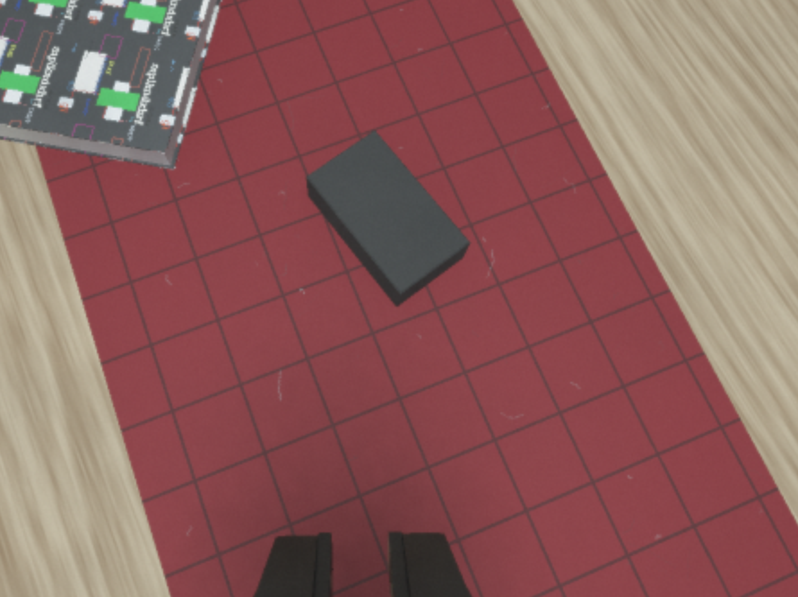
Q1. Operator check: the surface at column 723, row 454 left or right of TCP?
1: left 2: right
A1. 2

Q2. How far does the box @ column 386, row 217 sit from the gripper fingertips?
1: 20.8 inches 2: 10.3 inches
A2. 2

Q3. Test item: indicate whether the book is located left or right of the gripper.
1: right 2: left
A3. 2

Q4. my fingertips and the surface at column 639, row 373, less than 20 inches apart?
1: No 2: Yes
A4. 2

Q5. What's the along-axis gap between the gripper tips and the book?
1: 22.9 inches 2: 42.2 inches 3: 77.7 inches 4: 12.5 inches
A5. 4

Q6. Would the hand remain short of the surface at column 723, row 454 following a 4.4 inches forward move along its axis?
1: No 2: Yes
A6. 2

